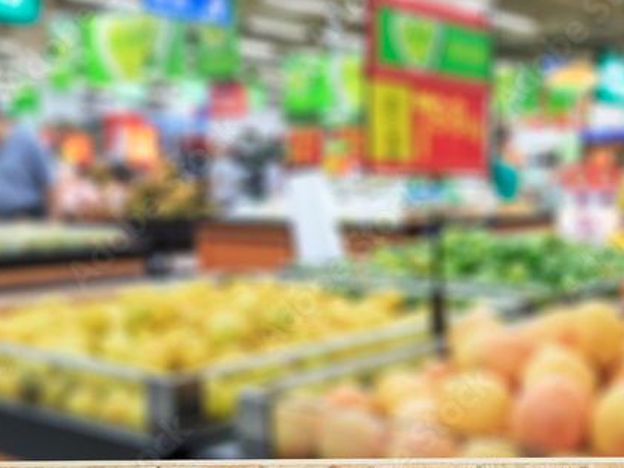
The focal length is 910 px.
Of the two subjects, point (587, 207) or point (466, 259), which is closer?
point (466, 259)

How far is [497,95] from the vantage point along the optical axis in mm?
14944

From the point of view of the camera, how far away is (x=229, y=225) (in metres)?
8.33

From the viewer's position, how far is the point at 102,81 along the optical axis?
10.5 m

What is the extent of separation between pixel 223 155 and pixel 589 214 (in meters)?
8.61

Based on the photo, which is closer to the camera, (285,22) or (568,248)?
(568,248)

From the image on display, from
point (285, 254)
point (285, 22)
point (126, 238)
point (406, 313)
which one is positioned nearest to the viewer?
point (406, 313)

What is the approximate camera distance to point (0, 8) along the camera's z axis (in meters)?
5.55

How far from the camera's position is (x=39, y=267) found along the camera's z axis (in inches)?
222

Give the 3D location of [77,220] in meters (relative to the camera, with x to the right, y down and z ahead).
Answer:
(-2.01, -0.11, 8.52)

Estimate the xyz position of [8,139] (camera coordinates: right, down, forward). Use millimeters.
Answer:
(-2080, -654, 6897)

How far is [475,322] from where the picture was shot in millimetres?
2292

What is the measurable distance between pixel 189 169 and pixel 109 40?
154cm

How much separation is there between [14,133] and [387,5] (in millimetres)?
4744

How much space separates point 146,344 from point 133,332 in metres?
0.29

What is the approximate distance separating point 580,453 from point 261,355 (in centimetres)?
120

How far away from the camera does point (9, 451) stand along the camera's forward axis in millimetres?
2644

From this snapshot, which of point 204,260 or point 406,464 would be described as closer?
point 406,464

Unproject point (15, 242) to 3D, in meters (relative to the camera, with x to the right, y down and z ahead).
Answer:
(-1.67, 0.06, 5.65)

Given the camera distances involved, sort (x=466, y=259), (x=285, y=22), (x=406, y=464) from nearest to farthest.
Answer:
1. (x=406, y=464)
2. (x=466, y=259)
3. (x=285, y=22)

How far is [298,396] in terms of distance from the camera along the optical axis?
1.91 meters

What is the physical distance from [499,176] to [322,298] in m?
0.82

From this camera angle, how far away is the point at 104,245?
5.81 meters
